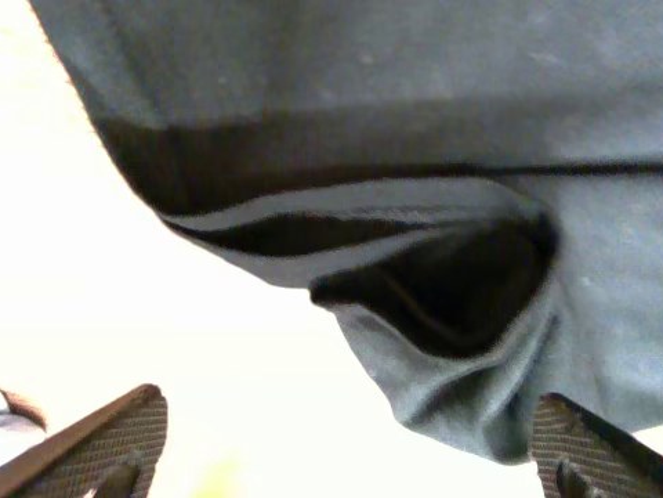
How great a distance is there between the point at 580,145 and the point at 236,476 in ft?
0.76

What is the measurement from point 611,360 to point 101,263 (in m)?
0.19

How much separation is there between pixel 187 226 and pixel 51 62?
0.06m

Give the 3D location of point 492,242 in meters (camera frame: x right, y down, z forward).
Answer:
(0.052, -0.002, 0.141)

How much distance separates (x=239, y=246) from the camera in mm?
147

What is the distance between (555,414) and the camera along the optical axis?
3.29 inches

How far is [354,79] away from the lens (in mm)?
118

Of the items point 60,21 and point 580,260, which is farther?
point 580,260

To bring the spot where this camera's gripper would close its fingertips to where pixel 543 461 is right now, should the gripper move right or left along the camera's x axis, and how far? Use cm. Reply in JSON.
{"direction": "right", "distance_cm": 4.0}

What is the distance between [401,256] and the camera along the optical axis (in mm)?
147

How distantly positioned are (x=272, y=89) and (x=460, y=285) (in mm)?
86

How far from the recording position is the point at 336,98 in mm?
122

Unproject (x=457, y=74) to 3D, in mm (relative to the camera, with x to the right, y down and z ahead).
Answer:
(33, -45, 114)

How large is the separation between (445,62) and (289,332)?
0.11 m

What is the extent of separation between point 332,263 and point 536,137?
2.83 inches

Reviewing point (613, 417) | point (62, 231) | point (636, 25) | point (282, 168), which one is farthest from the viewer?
point (613, 417)

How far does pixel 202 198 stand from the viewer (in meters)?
0.14

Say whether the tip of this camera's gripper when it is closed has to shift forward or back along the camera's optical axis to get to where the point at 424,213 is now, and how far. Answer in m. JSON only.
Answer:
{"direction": "forward", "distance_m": 0.042}

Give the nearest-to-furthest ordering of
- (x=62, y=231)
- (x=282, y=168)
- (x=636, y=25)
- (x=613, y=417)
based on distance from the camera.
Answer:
1. (x=636, y=25)
2. (x=282, y=168)
3. (x=62, y=231)
4. (x=613, y=417)

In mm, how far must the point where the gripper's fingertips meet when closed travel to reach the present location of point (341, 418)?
118

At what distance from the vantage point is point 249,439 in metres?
0.22

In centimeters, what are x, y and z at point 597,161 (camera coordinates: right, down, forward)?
(7.5, -2.5, 12.3)

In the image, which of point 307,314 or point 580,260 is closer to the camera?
point 580,260

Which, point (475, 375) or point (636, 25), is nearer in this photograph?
point (636, 25)

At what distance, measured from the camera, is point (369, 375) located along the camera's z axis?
174 millimetres

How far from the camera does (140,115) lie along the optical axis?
129 mm

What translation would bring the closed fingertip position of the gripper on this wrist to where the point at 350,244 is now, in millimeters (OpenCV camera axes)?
(3, -36, 48)
